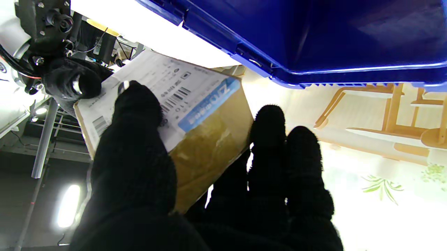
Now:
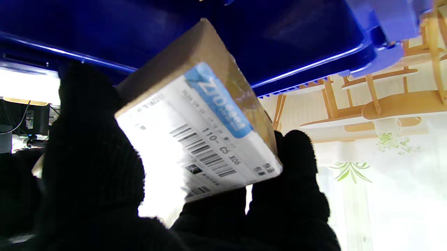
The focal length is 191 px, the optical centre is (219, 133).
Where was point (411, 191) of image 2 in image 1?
[436, 228]
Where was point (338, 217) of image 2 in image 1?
[348, 222]
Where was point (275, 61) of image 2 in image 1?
[352, 53]
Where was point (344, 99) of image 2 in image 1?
[408, 116]
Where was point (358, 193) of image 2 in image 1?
[379, 210]
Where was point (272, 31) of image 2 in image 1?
[361, 22]
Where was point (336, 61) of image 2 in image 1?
[415, 70]
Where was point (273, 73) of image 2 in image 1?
[345, 64]
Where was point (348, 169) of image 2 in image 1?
[379, 185]
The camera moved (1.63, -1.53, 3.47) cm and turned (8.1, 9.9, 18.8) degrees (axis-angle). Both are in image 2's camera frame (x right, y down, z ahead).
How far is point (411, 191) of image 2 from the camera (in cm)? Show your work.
Match in image 1: (436, 228)
Lens distortion: too large to triangulate
Depth ≈ 39.4 cm
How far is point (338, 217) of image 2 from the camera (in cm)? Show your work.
Match in image 1: (348, 222)
Lens distortion: small
With the camera's turn undone = (348, 222) rotated by (-8.1, -9.9, -18.8) degrees = (335, 205)
Disparity in y = 205 − 217 = -12 px
Pixels from centre = 205 − 133 = 72 px
Depth = (focal length × move down − pixels from centre × move ahead) / disparity = (191 × (-1.53) − 72 × 3.47) / (-12) = (-292.23 − 249.84) / (-12) = -542.07 / (-12) = 45.2 cm
